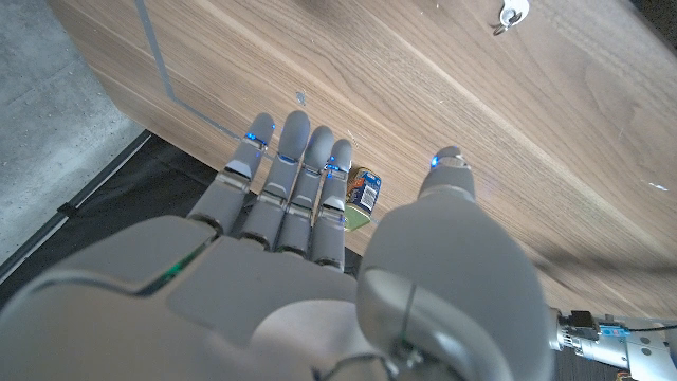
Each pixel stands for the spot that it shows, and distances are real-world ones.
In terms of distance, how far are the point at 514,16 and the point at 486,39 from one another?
0.024m

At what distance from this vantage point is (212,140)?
0.589 m

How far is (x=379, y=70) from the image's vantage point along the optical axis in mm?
283

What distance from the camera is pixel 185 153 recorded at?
0.734 m

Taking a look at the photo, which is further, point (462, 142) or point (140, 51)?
point (140, 51)

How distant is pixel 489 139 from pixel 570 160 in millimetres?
90

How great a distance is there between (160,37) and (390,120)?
0.395 metres

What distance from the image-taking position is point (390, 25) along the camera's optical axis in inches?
9.50

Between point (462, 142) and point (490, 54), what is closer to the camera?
point (490, 54)

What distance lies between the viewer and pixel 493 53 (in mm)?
226

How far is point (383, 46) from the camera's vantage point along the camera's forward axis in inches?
10.22

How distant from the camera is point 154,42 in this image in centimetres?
39.9

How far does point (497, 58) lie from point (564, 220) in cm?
27.1

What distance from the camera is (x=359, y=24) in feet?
0.830

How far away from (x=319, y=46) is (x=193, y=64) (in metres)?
0.256

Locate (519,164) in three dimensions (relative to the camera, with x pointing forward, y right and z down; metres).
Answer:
(0.307, 0.244, -0.039)

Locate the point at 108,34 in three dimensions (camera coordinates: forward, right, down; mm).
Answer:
(429, -412, -274)

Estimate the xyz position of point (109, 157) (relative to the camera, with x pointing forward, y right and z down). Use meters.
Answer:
(0.732, -0.701, -0.113)

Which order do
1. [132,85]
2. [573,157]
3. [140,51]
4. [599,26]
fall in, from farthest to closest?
[132,85] > [140,51] > [573,157] > [599,26]

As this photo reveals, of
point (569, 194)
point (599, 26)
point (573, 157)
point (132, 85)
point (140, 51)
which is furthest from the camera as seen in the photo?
point (132, 85)

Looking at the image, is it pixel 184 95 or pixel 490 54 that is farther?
pixel 184 95

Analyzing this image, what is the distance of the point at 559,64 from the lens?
213mm

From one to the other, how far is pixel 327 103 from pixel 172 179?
0.589m
